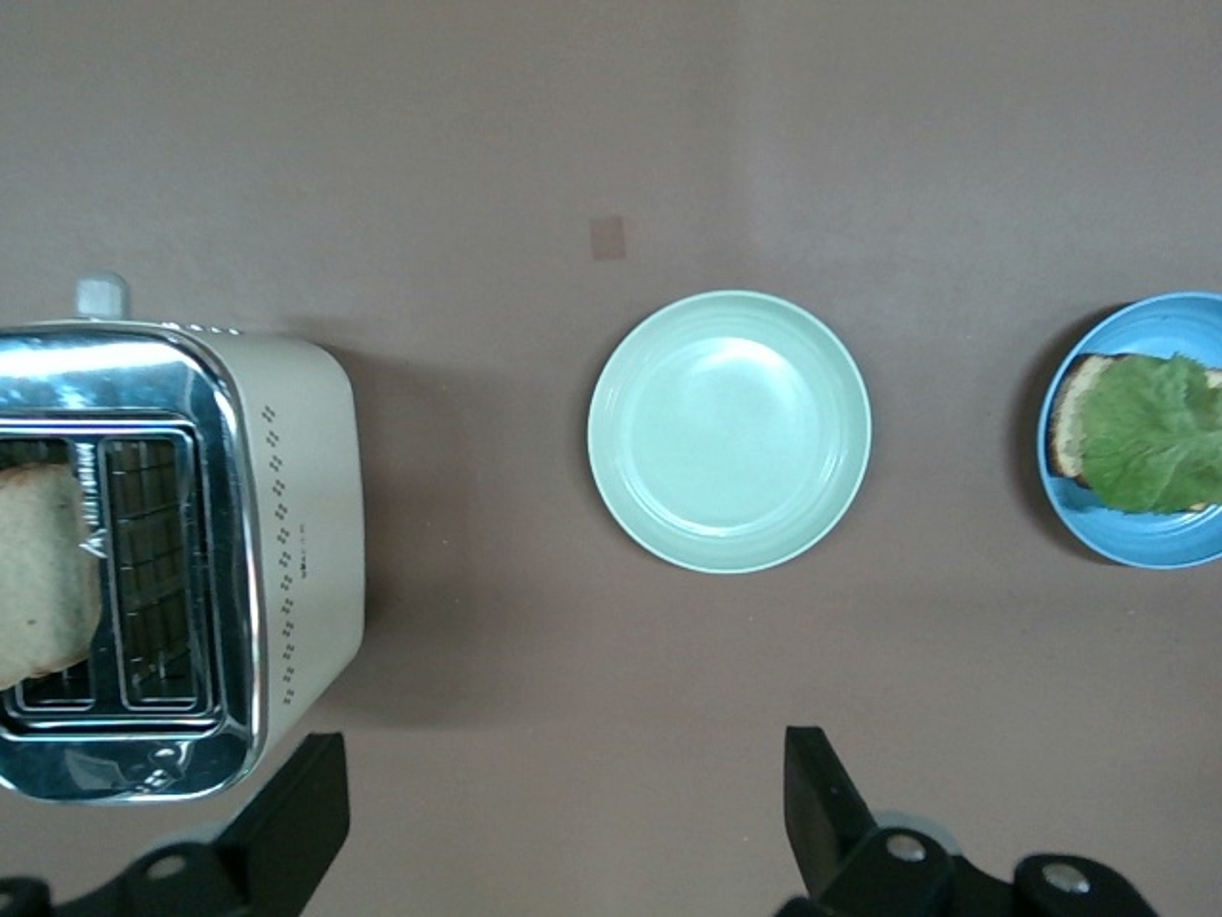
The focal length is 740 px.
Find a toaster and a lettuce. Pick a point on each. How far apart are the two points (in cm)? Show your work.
Toaster: pixel (205, 438), depth ≈ 35.9 cm
Lettuce: pixel (1152, 411), depth ≈ 50.7 cm
Difference across the image ≈ 57.2 cm
Depth difference = 50.7 − 35.9 = 14.8 cm
Total distance = √(difference across the image² + depth difference²) = √(57.2² + 14.8²) = 59.1 cm
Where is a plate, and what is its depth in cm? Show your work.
Pixel: (728, 438)
Edge pixels: (729, 291), (729, 572)
Size in the image = 572 − 291 = 281 px
Real size ≈ 20.0 cm
Depth = focal length × real size / size in the image = 740 × 20.0 / 281 = 52.7 cm
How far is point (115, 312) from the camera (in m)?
0.40
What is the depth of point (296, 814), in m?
0.13
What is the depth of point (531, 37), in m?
0.51
